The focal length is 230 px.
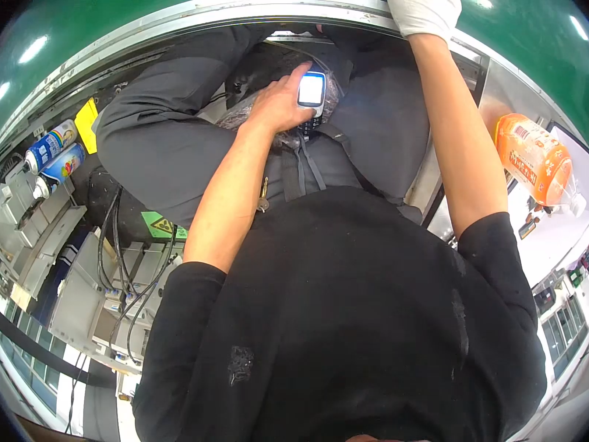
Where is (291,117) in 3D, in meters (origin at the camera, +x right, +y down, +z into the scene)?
(-0.006, -0.161, 0.326)

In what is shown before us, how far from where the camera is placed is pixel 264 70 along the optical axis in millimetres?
825

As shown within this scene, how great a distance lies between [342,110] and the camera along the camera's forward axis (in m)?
0.342

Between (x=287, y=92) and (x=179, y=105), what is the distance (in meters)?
0.172

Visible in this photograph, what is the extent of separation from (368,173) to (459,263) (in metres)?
0.187

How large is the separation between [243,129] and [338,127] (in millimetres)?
148

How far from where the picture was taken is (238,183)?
29.0cm

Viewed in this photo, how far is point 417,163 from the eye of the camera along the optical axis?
1.157ft

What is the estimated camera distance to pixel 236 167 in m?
0.293

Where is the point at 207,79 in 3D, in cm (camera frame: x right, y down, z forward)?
(-14.1, -22.6, 29.0)

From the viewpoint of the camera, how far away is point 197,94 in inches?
11.55

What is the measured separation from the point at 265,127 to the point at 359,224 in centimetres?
19.1

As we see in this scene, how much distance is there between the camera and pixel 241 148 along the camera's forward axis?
0.984ft

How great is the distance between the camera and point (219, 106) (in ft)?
2.305

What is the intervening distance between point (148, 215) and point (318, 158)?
479mm

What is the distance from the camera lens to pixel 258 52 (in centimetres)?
79.1

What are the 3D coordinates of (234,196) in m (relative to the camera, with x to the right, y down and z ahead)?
(-0.078, -0.032, 0.284)
